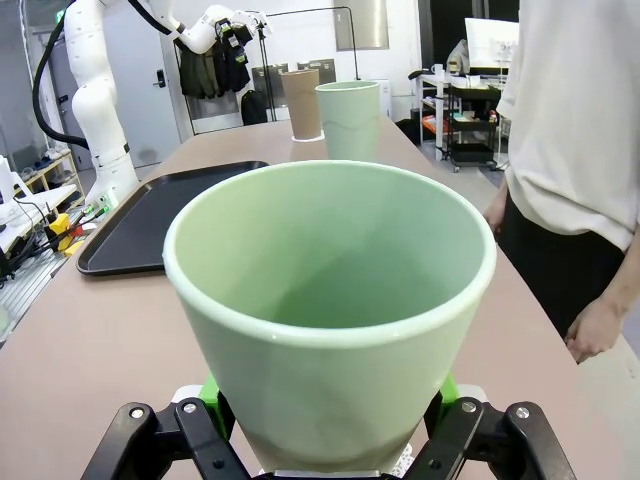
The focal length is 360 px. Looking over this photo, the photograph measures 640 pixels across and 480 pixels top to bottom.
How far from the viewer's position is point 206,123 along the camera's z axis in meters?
4.067

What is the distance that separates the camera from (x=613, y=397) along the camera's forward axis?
1.014 m

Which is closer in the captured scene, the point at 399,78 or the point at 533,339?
the point at 533,339

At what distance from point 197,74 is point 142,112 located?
2.710ft

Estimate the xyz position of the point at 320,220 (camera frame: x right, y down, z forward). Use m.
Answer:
(-0.001, -0.010, 0.128)

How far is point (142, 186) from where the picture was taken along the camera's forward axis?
2.119 feet

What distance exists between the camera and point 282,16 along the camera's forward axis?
11.626 feet

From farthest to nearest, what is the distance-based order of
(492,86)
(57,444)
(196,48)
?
(492,86), (196,48), (57,444)

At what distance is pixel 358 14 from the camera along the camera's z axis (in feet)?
11.884

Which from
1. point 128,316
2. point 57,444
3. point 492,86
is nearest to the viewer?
point 57,444

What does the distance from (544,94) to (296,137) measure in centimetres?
55.1

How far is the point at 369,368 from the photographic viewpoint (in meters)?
0.064

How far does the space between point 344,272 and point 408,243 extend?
29mm

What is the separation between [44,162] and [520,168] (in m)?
3.498

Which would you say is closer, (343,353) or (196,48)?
(343,353)

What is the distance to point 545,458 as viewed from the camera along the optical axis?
0.068 meters

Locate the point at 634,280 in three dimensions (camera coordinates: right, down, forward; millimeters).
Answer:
(436, 43, 369)

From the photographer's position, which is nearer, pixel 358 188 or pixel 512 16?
pixel 358 188

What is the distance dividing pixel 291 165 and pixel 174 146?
4.305 metres

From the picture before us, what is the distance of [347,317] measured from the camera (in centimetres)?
14.5

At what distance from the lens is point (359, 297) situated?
0.140m

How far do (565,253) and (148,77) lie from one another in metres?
4.223

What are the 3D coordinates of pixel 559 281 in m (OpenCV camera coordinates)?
(0.388, 0.052, 0.504)
